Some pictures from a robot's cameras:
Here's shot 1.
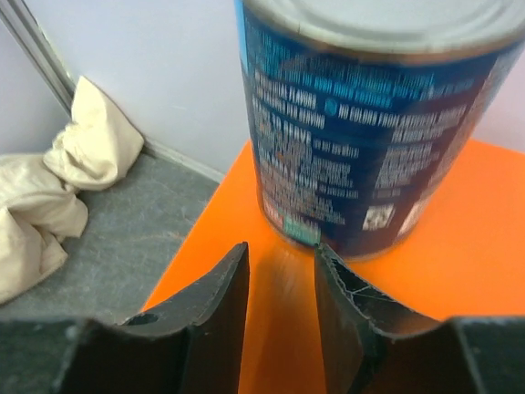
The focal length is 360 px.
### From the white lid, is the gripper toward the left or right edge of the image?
left

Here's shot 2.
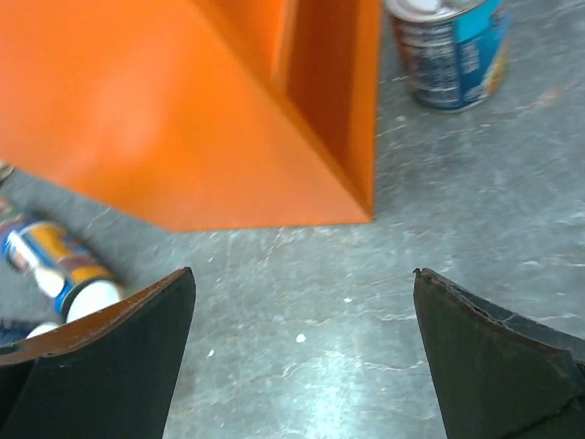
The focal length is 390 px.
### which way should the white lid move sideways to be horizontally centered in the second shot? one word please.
right

